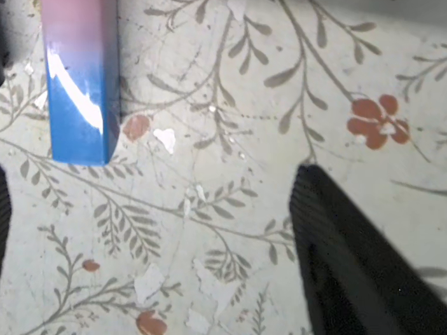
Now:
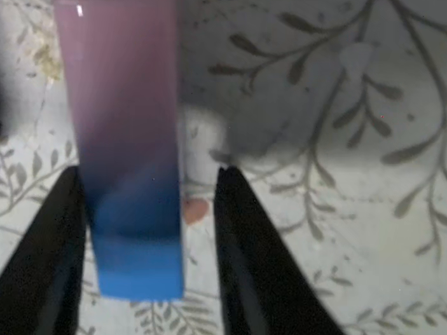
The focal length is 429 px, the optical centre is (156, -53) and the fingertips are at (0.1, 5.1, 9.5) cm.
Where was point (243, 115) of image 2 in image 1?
[169, 46]
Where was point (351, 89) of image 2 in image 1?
[237, 26]
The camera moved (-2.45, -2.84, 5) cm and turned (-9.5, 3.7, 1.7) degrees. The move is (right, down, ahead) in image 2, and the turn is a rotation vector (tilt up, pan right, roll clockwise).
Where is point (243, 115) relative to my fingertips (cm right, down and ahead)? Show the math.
Same point in image 1: (169, 46)
Lens distortion: small
Without the rotation = (169, 46) rotated by (9.5, -3.7, -1.7) degrees = (143, -27)
Shift in y = -27 - 115 = -142 px
Pixels from centre = -27 - (-53) = 26 px
Depth = (focal length × move down - pixels from centre × move ahead) / shift = (429 × (-2.84) - 26 × 5) / (-142) = (-1218.36 - 130) / (-142) = -1348.36 / (-142) = 9.5 cm
Right of the camera ≈ 1.9 cm
Down from the camera ≈ 3.5 cm
From the fingertips = (right, down, depth) - fingertips = (1.9, 3.5, 9.5) - (0.1, 5.1, 9.5) = (1.8, -1.6, 0.0) cm
Between the fingers? maybe
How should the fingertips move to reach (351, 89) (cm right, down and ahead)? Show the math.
Same point in image 1: (237, 26)
Lens distortion: small
Without the rotation = (237, 26) rotated by (9.5, -3.7, -1.7) degrees = (209, -48)
Shift in x = 209 - 351 = -142 px
Pixels from centre = 209 - 156 = 53 px
Depth = (focal length × move right - pixels from centre × move ahead) / shift = (429 × (-2.45) - 53 × 5) / (-142) = (-1051.05 - 265) / (-142) = -1316.05 / (-142) = 9.3 cm
Right of the camera ≈ 4.2 cm
Down from the camera ≈ 2.9 cm
From the fingertips = (right, down, depth) - fingertips = (4.2, 2.9, 9.3) - (0.1, 5.1, 9.5) = (4.1, -2.2, -0.2) cm
Between the fingers? no
